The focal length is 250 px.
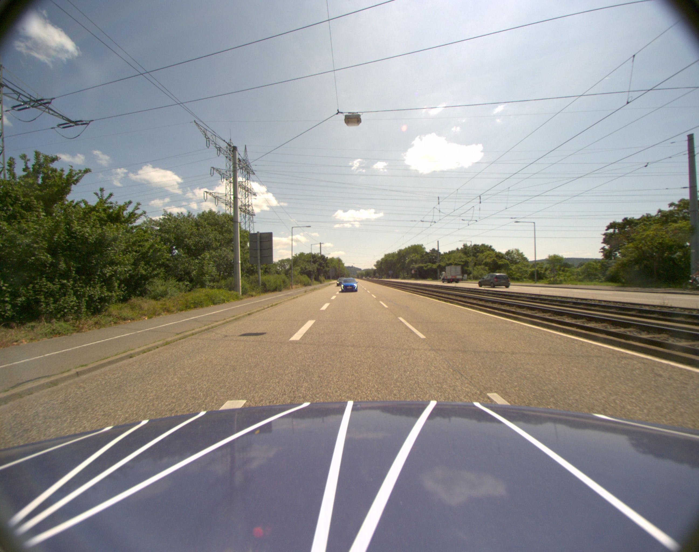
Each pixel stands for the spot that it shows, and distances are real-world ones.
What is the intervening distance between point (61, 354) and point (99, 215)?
36.8ft

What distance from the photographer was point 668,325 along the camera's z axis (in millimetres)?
7040

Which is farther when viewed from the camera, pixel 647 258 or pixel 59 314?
pixel 647 258

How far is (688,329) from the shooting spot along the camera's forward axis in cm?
659

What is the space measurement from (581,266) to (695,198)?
1317 centimetres

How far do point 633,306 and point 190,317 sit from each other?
1850 centimetres

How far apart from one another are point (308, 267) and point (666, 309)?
152 feet

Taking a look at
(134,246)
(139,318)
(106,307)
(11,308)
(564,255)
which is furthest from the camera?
(564,255)

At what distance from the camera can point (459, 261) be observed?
54.9m

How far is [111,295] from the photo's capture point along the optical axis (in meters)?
8.30

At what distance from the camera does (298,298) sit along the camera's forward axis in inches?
831

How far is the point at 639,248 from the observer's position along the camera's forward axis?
70.0ft

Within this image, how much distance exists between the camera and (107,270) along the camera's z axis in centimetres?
831

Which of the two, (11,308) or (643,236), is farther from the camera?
(643,236)

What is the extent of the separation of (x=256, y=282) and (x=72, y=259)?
16161 mm

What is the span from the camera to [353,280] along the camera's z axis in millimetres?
28980

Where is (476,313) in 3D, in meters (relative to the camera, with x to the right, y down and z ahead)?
(4.96, 1.39, 9.67)

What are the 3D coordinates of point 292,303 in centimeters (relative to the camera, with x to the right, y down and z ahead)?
(-399, 169, 1675)

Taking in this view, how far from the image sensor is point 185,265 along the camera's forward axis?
75.6ft

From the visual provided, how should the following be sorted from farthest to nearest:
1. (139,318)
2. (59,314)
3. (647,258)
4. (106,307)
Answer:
(647,258) → (139,318) → (106,307) → (59,314)

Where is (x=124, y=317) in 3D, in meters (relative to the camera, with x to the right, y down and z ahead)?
(-8.29, 1.41, 9.01)

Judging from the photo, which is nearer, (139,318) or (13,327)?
(13,327)

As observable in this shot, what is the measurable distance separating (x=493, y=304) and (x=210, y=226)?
28.1m
